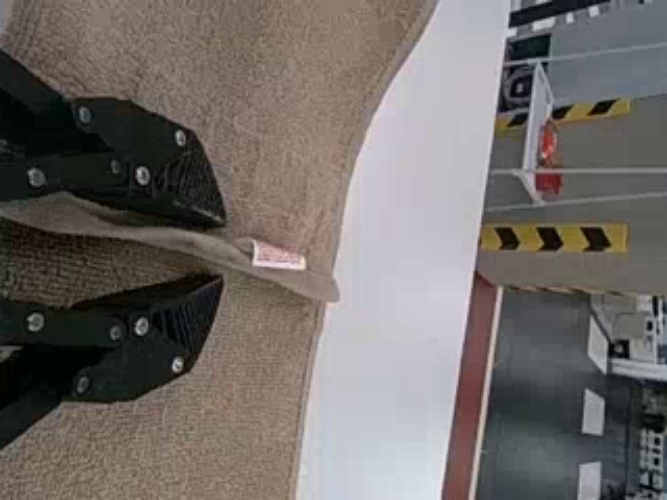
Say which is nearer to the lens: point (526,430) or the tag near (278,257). The tag near (278,257) is closest.
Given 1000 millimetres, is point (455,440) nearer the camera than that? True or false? false
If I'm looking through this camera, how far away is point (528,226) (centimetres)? The depth is 196.5 centimetres.
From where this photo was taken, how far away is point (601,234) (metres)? Looks like 1.776 metres.
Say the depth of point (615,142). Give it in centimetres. Its depth is about 184.9 centimetres.
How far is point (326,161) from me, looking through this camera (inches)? About 10.1 inches.
